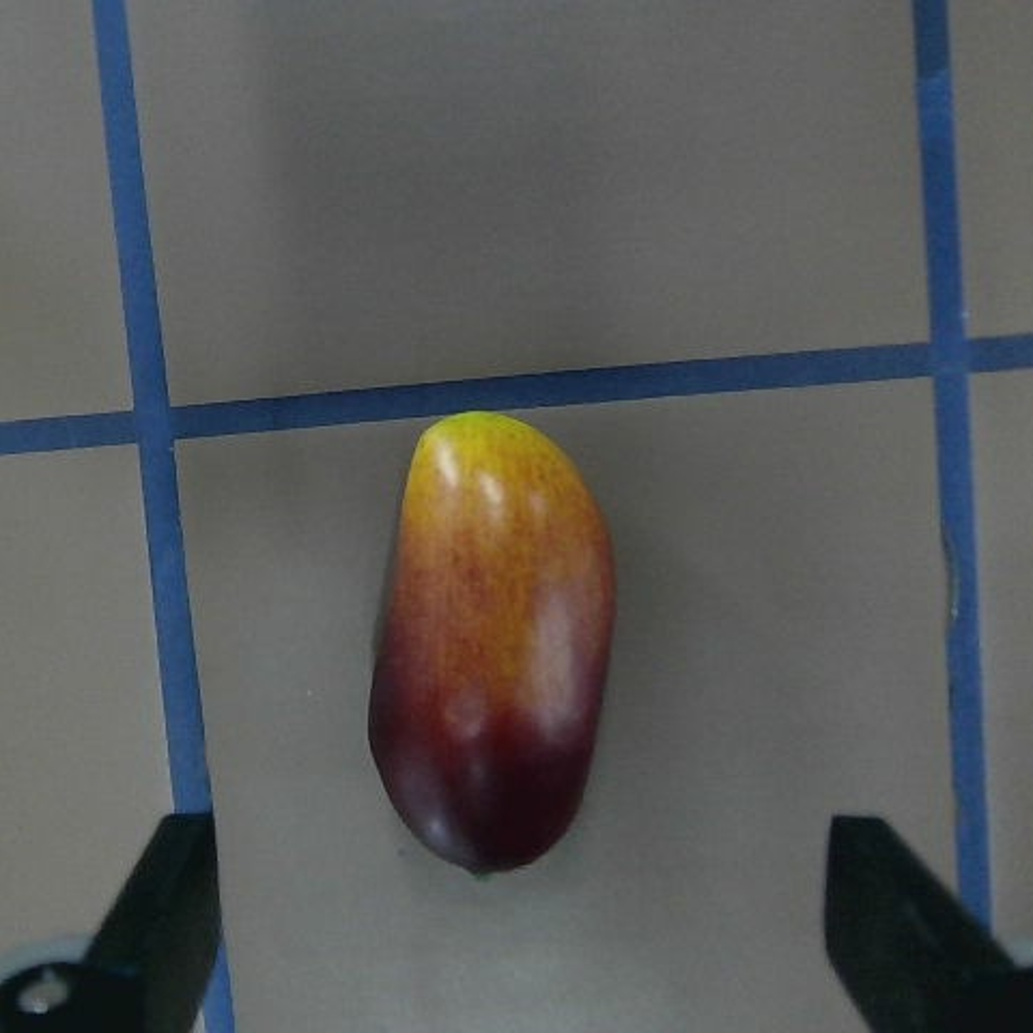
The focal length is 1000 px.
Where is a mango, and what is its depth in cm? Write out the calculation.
Position in the image: (493, 644)
Endpoints: (458, 863), (531, 426)
Span in pixels = √((531 − 458)² + (863 − 426)²) = 443 px
Real span ≈ 11.2 cm
Distance from the camera = focal length × real span / span in pixels = 1000 × 11.2 / 443 = 25.3 cm
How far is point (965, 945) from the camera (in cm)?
11.1
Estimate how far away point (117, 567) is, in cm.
29.1
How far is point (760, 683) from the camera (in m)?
0.292
